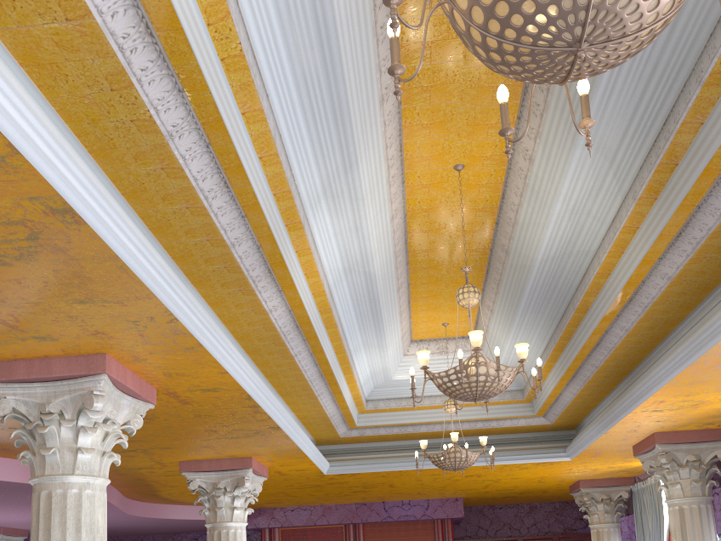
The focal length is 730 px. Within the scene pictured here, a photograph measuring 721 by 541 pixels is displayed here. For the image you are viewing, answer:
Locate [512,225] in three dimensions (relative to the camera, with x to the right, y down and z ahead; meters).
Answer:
(1.46, -0.40, 7.33)

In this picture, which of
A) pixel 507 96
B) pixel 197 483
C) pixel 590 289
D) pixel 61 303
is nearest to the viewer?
pixel 507 96

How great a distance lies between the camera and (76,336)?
513cm

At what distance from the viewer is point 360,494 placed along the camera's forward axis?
14462mm

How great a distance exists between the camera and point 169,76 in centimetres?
381

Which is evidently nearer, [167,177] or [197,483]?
[167,177]

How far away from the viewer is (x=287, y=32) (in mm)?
4415

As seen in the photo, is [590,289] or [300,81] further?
[590,289]

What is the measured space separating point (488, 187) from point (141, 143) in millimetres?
3718

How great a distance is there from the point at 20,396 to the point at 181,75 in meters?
3.08

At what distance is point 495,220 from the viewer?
7.62 m

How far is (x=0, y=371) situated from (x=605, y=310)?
532 centimetres

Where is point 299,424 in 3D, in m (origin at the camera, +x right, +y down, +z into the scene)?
(-0.90, 2.21, 10.54)

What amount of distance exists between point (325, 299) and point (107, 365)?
227cm

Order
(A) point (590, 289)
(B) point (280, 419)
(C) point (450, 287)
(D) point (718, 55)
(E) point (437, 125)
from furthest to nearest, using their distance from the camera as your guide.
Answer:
(C) point (450, 287) > (B) point (280, 419) > (A) point (590, 289) > (E) point (437, 125) > (D) point (718, 55)

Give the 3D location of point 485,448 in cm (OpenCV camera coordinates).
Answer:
(206, 286, 1163)

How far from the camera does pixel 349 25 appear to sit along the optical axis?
15.0ft

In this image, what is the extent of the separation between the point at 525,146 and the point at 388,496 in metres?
10.4

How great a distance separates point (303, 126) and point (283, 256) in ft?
3.29

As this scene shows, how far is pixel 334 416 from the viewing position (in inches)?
408

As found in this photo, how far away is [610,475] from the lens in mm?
13481

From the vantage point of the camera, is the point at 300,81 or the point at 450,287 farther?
the point at 450,287

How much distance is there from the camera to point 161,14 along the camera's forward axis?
3491 millimetres
